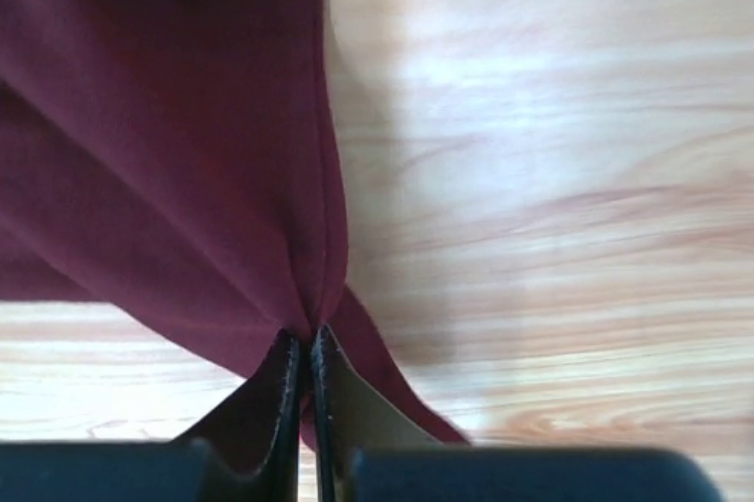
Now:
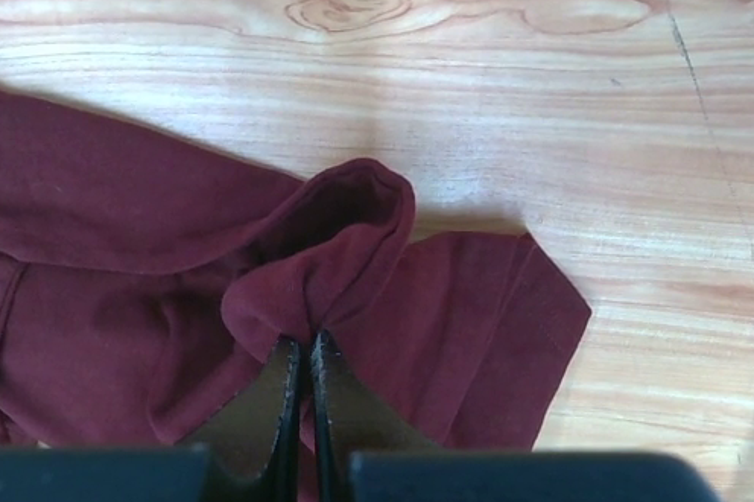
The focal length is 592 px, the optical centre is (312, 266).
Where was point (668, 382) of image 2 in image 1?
[699, 30]
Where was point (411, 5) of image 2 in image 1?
out of view
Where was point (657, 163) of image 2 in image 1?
out of view
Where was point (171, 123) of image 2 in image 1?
out of view
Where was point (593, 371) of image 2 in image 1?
[582, 34]
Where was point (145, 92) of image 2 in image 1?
out of view
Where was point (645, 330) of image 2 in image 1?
out of view
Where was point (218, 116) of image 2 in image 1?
out of view
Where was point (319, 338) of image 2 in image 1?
on the gripper
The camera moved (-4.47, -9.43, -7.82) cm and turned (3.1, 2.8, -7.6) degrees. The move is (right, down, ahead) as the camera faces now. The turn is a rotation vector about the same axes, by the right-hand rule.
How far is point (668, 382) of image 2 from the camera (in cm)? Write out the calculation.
In image 1: (699, 30)
Lens distortion: small
Without the rotation = (699, 30) rotated by (-3.1, -2.8, 7.6) degrees = (677, 121)
Disparity in y = 121 - 382 = -261 px
Pixels from centre = 121 - 266 = -145 px
Depth = (focal length * move down - pixels from centre * move ahead) / disparity = (592 * (-9.43) - (-145) * (-7.82)) / (-261) = (-5582.56 - 1133.9) / (-261) = -6716.46 / (-261) = 25.7 cm
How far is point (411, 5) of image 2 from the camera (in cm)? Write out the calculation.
In image 1: out of view, so can't triangulate
Depth by eye ≈ 21.5 cm
